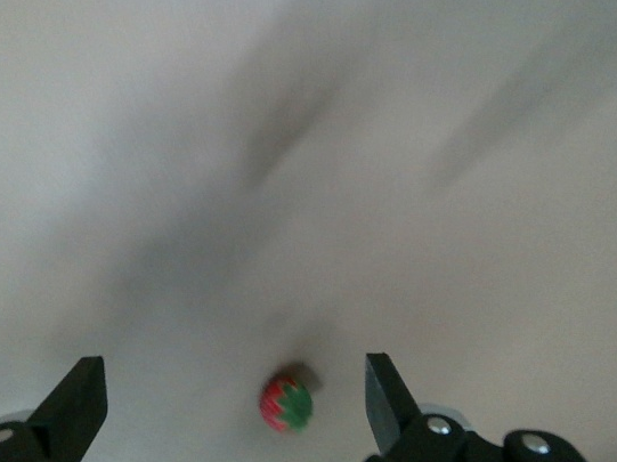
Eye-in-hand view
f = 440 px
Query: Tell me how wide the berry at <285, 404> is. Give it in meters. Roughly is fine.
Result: I'd put it at 0.04 m.
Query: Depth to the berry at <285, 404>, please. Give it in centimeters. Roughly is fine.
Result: About 28 cm.
